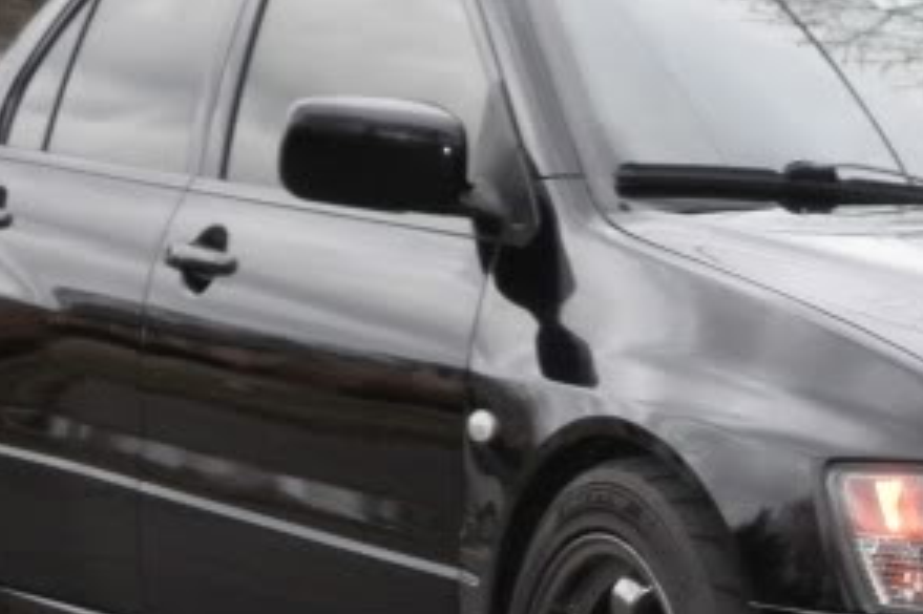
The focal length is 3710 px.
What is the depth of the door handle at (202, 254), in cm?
499.1
